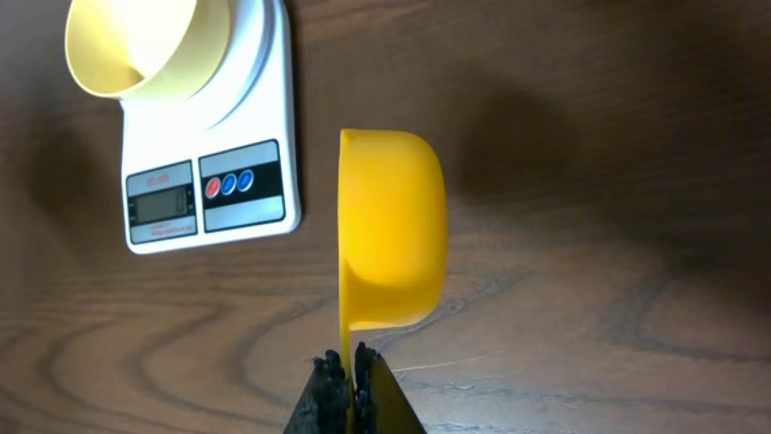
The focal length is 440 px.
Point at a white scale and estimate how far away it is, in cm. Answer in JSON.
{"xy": [210, 178], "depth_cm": 30.6}
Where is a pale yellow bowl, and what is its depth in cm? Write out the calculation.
Pixel: (145, 44)
Edge pixels: (66, 49), (225, 49)
Size in pixels = 225 - 66 = 159 px
Actual size ~ 10.9 cm
Distance = focal length * actual size / size in pixels = 440 * 10.9 / 159 = 30.2 cm
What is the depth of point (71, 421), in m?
0.355
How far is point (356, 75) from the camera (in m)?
0.294
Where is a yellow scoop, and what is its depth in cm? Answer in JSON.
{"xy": [391, 201], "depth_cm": 10.1}
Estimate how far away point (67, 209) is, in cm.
39.7
